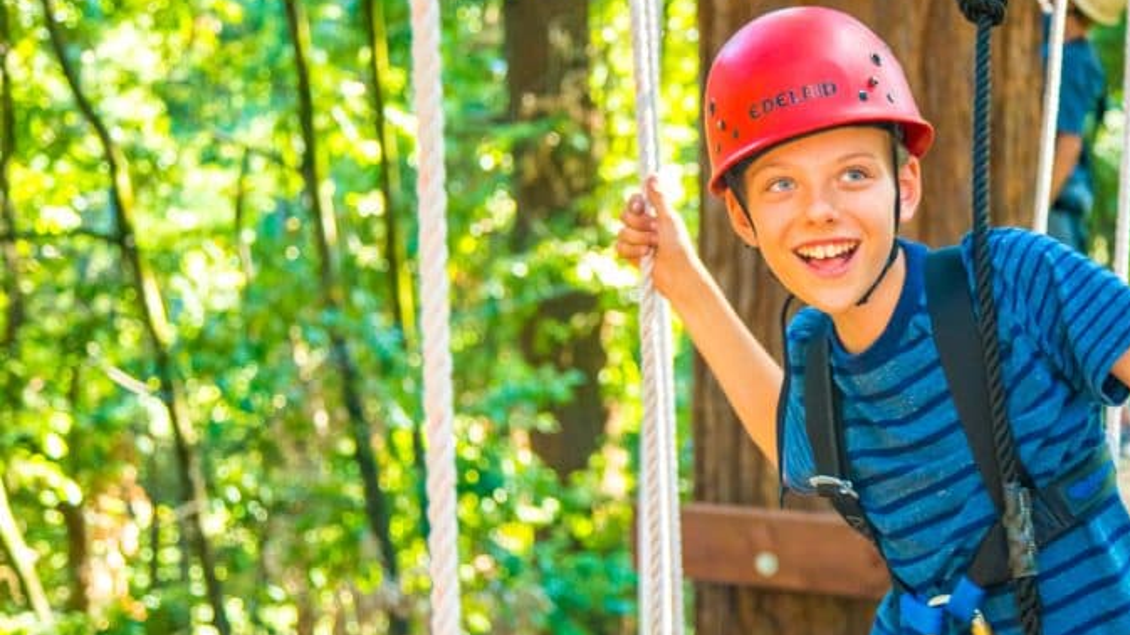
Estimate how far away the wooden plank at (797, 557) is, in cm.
455.0
